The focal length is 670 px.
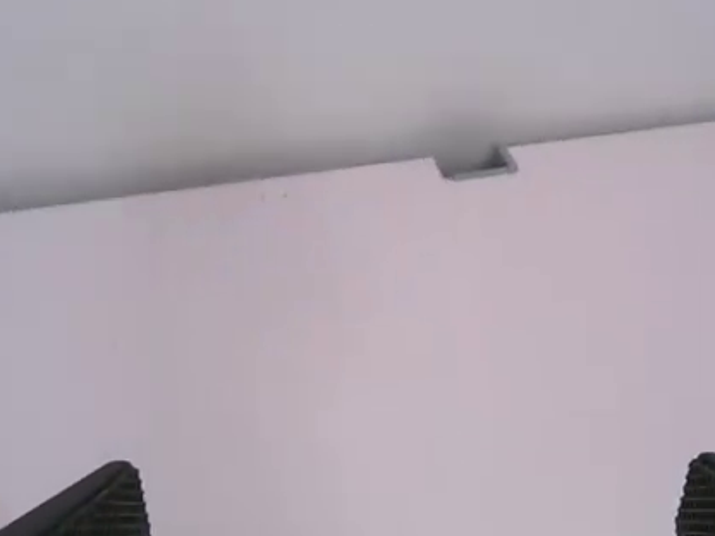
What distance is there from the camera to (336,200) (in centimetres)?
51.0

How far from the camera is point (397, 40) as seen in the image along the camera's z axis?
0.484m

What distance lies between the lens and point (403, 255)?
1.562 ft

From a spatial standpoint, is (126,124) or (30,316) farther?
(126,124)

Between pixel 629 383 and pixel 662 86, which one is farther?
pixel 662 86

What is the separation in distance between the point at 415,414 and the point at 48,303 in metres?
0.239

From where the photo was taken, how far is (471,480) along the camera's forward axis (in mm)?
369

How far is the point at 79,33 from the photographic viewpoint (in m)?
0.430

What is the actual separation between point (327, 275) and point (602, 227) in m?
0.216

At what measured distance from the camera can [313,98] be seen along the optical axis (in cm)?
50.5

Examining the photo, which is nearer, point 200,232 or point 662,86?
point 200,232

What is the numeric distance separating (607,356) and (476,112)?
23.4 centimetres

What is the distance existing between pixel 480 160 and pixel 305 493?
0.344 meters

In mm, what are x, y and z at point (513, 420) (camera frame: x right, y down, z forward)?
(92, 90, 394)

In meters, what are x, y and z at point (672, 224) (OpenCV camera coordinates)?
(0.248, -0.034, 0.509)

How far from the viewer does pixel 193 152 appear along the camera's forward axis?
20.32 inches

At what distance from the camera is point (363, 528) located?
13.81 inches

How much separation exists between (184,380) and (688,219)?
395 millimetres

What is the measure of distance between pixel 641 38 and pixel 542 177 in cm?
14.3

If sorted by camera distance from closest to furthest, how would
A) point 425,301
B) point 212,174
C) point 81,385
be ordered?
1. point 81,385
2. point 425,301
3. point 212,174

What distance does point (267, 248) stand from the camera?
1.557ft

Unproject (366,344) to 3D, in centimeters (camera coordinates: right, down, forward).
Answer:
(0.6, 4.8, 42.5)

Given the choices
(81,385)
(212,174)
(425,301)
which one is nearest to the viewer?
(81,385)
